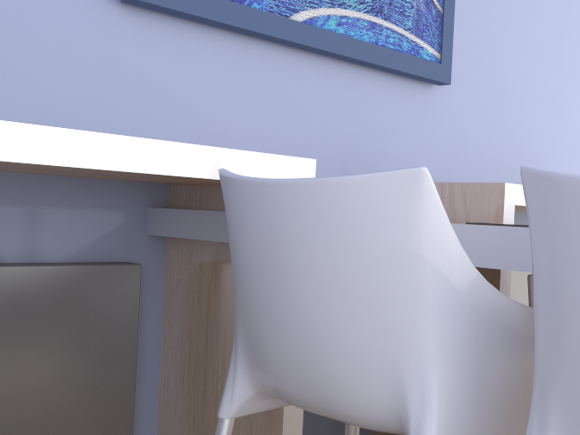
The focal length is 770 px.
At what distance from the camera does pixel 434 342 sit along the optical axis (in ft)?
3.37

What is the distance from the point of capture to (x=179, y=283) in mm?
1898

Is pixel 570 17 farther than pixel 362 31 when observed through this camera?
Yes

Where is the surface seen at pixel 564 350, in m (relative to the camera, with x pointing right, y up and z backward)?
(0.31, -0.15, -0.85)

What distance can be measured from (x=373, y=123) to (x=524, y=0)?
42.2 inches

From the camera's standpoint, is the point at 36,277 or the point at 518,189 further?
the point at 518,189

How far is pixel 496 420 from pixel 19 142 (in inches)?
32.9

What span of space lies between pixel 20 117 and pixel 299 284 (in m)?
0.88

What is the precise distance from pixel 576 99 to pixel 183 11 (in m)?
2.19

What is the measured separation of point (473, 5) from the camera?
282cm

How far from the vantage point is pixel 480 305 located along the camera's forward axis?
3.53 feet

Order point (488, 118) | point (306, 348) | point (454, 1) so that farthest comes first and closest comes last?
point (488, 118) > point (454, 1) > point (306, 348)

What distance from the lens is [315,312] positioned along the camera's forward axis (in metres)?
1.10

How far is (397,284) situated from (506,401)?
10.9 inches

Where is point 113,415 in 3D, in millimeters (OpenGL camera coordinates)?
(-402, -452, -1770)

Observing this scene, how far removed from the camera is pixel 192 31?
1974mm

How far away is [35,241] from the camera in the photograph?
1.71 metres

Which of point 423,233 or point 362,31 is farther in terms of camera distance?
point 362,31

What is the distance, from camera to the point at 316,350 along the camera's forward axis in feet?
3.65

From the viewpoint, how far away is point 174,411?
190 cm

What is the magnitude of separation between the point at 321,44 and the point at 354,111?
293 millimetres

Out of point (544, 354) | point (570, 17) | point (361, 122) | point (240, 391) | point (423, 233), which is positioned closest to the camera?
point (544, 354)

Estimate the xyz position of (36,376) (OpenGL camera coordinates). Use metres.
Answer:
(-0.53, -0.34, -1.64)
